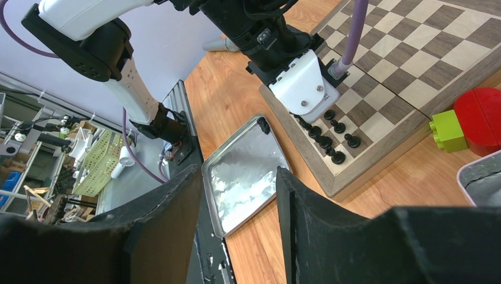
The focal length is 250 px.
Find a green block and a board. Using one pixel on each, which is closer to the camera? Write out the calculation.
Green block: at (444, 125), depth ≈ 25.4 cm
Board: at (428, 54), depth ≈ 30.2 cm
Compare the depths: 25.4 < 30.2
Answer: green block
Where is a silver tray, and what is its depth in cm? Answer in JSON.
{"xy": [238, 168], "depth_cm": 49.2}
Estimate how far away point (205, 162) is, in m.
0.565
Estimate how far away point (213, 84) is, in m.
0.734
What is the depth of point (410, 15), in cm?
34.4
